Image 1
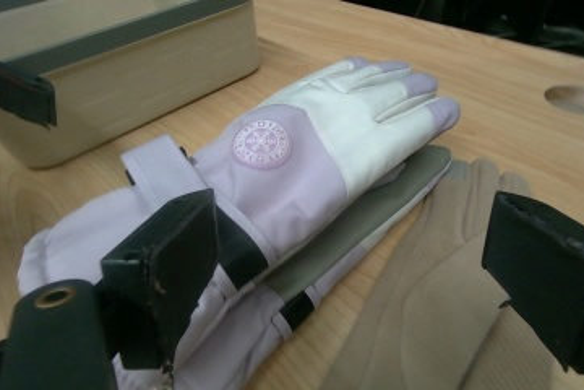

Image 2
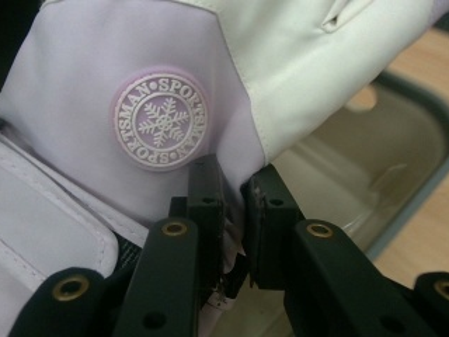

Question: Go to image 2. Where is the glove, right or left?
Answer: left

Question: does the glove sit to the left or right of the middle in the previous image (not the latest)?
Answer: right

